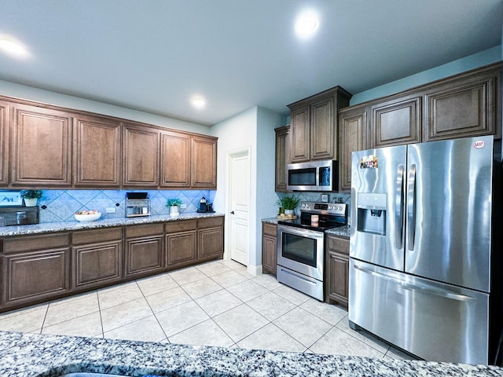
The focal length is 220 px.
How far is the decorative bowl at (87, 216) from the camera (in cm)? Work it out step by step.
Edges: (74, 217), (100, 215)
Real span ≈ 37.8 cm
Span in pixels = sqrt((100 - 74)^2 + (217 - 215)^2) = 26 px
Distance from the camera = focal length * real span / span in pixels = 220 * 37.8 / 26 = 319.8 cm
